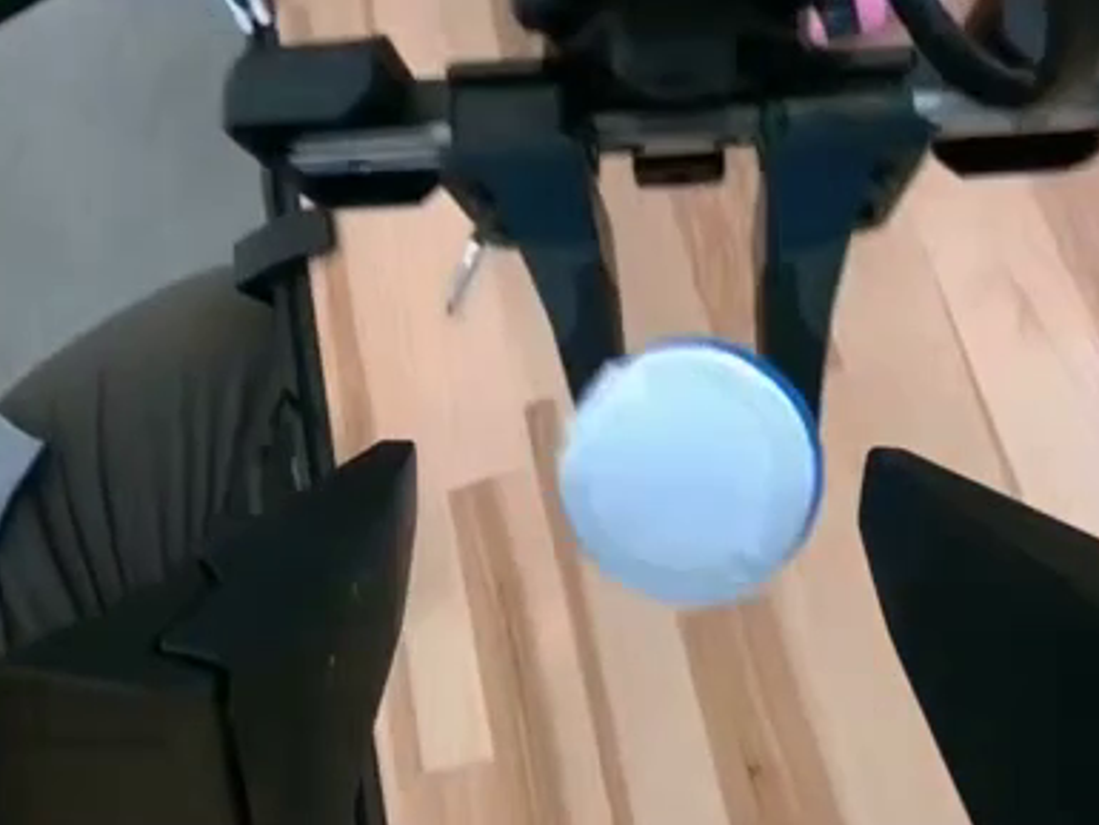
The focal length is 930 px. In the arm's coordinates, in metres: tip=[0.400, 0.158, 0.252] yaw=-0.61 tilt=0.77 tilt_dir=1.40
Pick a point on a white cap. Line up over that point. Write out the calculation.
White cap: at (689, 461)
Going straight down, the gripper lands at: (642, 479)
Error right in the image ≈ 0.007 m
Error up in the image ≈ 0.000 m
Image right, in the arm's axes = (cos(yaw), sin(yaw)) = (cos(-0.61), sin(-0.61)) = (0.820, -0.573)
Image up, in the arm's axes = (-sin(yaw), cos(yaw)) = (0.573, 0.820)
Move = error right × image right + error up × image up = 0.007 × (0.820, -0.573) + 0.000 × (0.573, 0.820) = (0.006, -0.004) m
Goal = tip + move = (0.400, 0.158) + (0.006, -0.004) = (0.406, 0.154) m
Length of the move = √(0.006² + (-0.004)²) = 0.007 m
Lined up already (within 0.02 m)? 0.007 < 0.02, so yes
